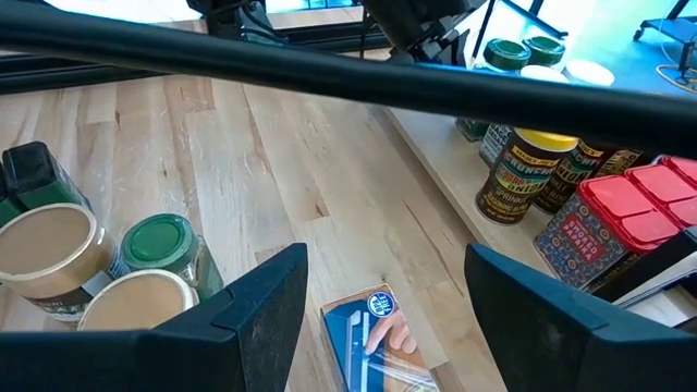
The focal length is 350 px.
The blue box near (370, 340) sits 249 mm from the camera.
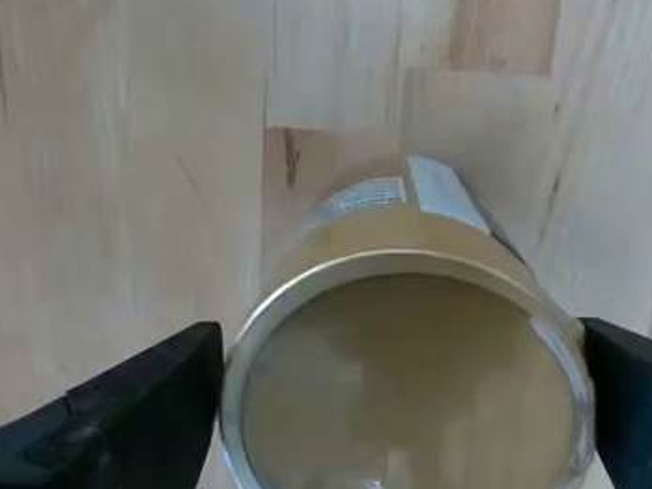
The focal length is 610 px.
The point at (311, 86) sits 190 mm from the camera.
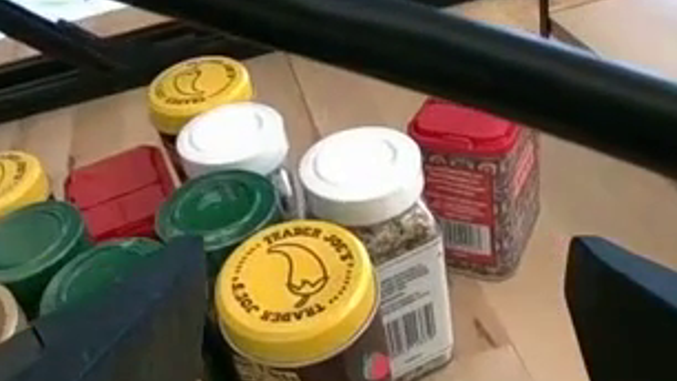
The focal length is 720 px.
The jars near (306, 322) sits 204 mm from the camera.
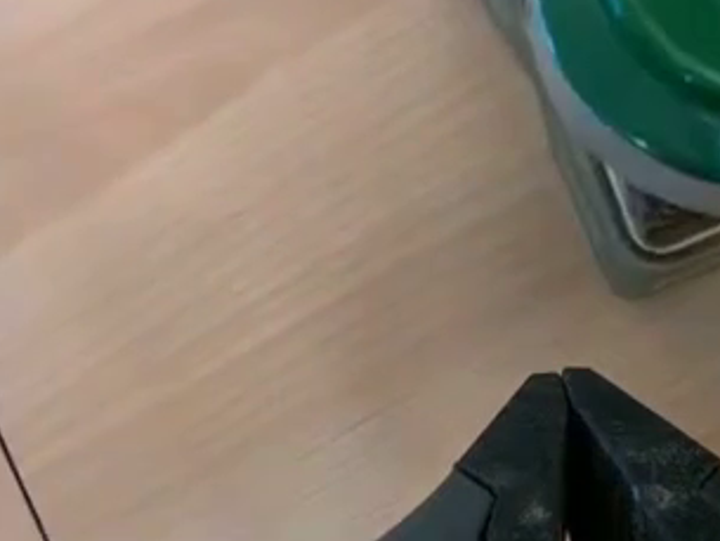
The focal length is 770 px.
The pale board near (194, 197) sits 194 mm from the camera.
